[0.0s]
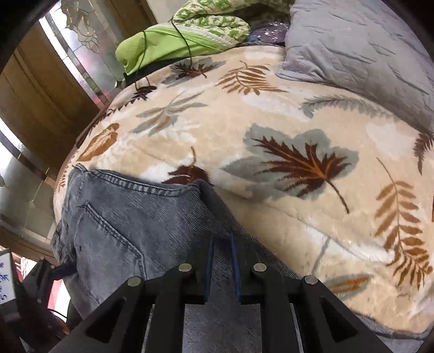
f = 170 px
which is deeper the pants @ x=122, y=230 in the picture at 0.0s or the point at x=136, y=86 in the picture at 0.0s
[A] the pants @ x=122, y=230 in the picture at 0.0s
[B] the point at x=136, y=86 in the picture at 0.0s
B
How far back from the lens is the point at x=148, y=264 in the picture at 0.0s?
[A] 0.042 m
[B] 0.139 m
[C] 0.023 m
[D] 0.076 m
B
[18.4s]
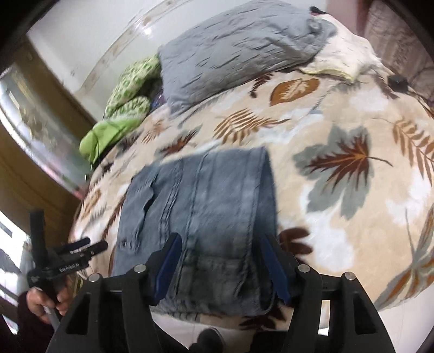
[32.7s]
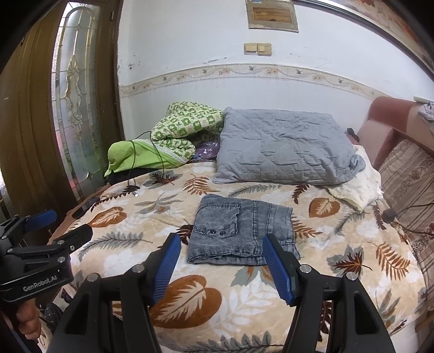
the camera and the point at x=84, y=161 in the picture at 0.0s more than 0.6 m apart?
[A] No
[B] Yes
A
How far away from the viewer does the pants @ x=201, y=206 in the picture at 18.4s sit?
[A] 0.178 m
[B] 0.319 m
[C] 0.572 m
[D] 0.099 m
A
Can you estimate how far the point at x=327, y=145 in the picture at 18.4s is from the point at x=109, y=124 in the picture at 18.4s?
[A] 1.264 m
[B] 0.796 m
B
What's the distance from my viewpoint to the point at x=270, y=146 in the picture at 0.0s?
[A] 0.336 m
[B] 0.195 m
B
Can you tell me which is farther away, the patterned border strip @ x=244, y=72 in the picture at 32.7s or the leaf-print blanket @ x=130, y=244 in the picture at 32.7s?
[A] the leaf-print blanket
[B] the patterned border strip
B
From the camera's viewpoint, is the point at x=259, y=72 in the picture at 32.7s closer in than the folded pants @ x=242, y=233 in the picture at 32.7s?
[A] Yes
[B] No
B
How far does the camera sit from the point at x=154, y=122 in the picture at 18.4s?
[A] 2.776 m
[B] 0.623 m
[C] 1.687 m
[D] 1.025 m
B
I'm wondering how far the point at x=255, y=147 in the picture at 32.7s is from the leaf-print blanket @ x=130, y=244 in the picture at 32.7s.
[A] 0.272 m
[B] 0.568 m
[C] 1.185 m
B
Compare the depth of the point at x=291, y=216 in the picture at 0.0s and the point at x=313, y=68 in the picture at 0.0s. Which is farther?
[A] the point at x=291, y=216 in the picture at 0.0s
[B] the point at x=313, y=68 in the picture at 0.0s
B
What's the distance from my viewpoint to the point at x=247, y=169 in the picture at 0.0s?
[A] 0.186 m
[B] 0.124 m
A
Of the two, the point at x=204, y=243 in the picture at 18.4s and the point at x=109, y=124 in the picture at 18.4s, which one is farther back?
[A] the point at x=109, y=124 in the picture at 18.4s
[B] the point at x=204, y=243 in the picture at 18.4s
A
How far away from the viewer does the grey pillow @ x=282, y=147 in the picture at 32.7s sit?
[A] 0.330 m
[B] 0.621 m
B
